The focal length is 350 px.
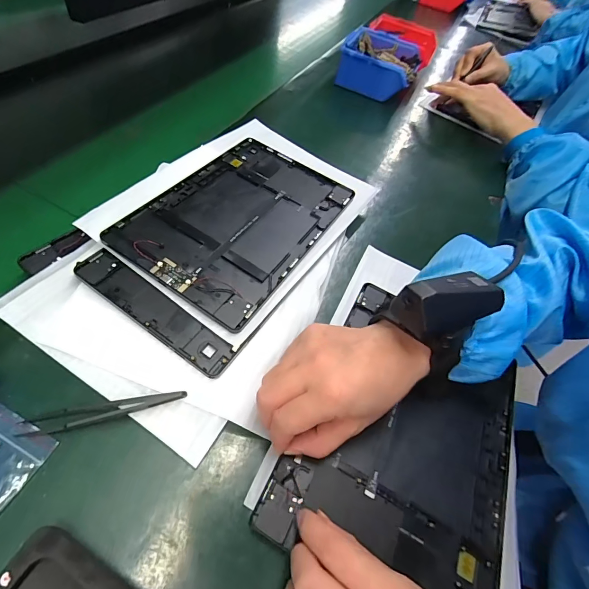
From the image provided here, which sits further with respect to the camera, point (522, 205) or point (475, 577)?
point (522, 205)

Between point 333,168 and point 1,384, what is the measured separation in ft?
1.351

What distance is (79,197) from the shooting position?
1.260 feet

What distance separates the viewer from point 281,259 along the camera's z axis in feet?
1.141

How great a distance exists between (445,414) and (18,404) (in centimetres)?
33.4

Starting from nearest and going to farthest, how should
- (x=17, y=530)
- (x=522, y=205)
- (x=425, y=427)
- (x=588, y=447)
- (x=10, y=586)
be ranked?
(x=10, y=586) → (x=17, y=530) → (x=588, y=447) → (x=425, y=427) → (x=522, y=205)

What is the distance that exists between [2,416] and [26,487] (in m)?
0.054

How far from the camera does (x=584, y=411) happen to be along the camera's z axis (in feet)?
0.856

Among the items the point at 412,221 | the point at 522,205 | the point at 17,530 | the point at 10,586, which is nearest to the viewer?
the point at 10,586

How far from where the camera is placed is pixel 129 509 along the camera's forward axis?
0.744ft

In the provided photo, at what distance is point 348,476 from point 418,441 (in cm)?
6.7

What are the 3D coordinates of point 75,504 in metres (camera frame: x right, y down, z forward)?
(-0.141, 0.133, 0.221)

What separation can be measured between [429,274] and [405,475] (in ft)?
0.551

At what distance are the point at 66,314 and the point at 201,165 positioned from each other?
228 millimetres

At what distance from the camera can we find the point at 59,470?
0.750 feet

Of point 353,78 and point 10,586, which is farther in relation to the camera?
point 353,78

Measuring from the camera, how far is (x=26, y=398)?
9.73 inches

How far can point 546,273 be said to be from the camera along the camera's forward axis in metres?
0.286

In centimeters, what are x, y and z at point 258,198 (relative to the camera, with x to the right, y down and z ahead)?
(-4.2, -11.1, 39.6)

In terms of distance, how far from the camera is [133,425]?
253 mm

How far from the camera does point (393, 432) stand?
29.6 centimetres

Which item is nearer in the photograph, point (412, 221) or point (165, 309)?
point (165, 309)

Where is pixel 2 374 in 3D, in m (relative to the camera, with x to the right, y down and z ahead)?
(-0.222, 0.060, 0.252)
